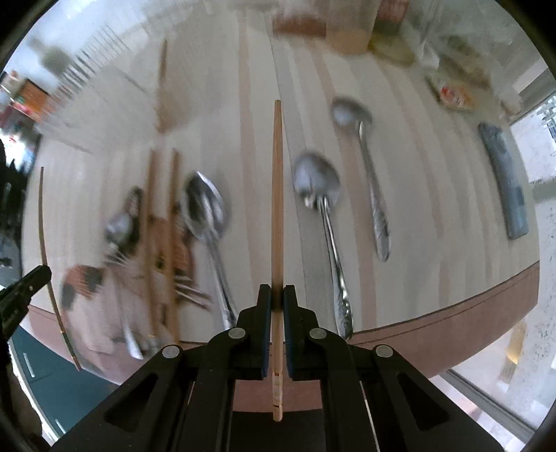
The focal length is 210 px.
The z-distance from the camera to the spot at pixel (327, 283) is 6.1 inches.
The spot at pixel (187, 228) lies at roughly 6.6 inches from the camera.
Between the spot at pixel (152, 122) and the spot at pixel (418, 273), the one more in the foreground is the spot at pixel (418, 273).
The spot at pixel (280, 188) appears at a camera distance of 4.7 inches.
